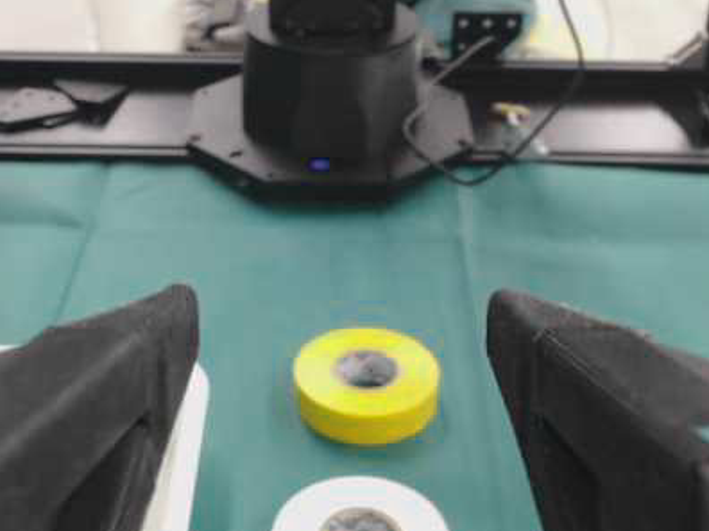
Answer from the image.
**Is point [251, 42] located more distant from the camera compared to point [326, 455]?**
yes

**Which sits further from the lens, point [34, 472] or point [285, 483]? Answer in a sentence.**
Ranking point [285, 483] and point [34, 472] by depth, the farther comes out as point [285, 483].

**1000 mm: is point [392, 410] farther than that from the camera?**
no

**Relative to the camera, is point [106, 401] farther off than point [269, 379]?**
no

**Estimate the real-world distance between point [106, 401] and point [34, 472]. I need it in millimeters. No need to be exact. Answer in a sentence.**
Going straight from point [106, 401] to point [34, 472] covers 21 mm.

